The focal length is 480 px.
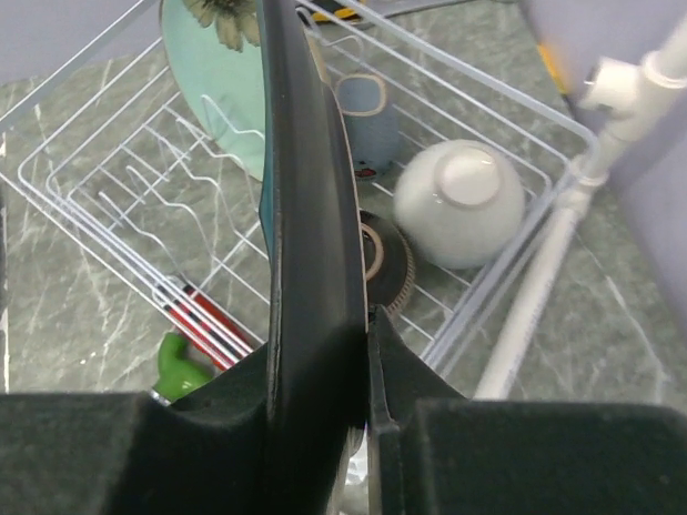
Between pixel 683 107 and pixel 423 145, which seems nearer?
pixel 683 107

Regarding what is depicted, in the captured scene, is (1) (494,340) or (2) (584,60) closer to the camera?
(1) (494,340)

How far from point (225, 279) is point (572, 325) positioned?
323 millimetres

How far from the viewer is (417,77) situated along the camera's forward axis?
20.78 inches

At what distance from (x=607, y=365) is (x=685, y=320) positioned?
89 mm

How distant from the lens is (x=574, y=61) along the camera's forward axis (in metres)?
0.497

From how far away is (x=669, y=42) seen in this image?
29.0cm

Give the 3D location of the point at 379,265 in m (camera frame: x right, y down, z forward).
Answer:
(0.027, 0.006, 0.369)

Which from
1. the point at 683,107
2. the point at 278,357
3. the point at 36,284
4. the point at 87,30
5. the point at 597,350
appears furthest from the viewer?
the point at 87,30

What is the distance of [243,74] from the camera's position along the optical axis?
0.418m

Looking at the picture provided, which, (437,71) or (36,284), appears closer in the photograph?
(36,284)

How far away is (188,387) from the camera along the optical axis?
406mm

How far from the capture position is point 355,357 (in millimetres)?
108

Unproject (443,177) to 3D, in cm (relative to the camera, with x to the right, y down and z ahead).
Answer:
(8.0, -6.5, 38.3)

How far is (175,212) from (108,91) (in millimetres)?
180

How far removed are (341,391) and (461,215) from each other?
0.300 metres

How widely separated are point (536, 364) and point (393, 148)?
0.756ft

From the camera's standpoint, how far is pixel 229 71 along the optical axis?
42.4cm

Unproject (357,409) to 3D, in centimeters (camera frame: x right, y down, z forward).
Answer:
(0.3, 3.4, 10.8)

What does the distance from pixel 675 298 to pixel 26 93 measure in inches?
28.16

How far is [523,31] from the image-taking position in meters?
0.540

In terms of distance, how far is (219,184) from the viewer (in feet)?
1.630

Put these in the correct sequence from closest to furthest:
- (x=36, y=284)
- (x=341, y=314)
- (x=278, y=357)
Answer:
(x=278, y=357)
(x=341, y=314)
(x=36, y=284)
